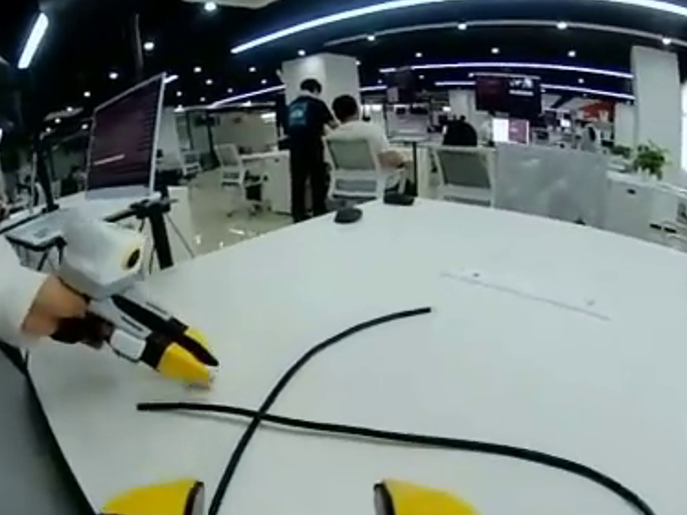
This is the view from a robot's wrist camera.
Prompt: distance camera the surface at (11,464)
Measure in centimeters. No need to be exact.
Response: Around 19 cm

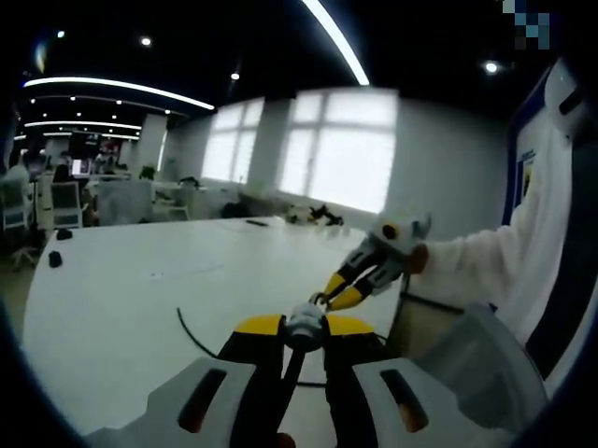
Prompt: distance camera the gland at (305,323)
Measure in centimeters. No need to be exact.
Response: Around 9 cm

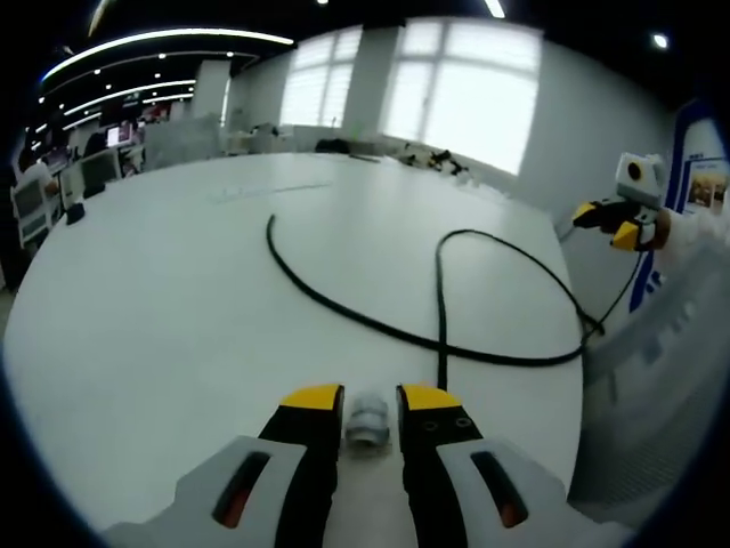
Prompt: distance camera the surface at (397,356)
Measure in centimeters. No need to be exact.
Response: Around 17 cm

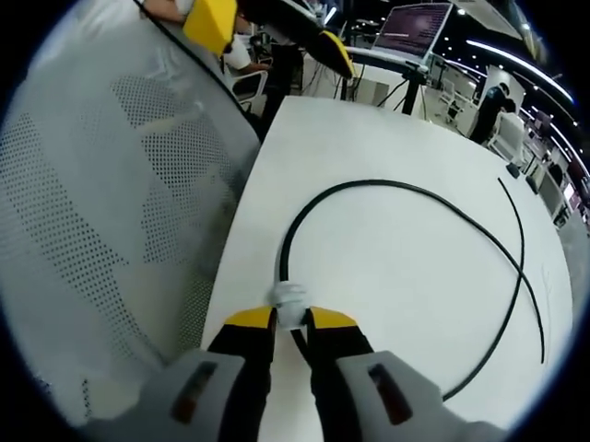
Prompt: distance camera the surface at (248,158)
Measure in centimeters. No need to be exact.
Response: Around 25 cm

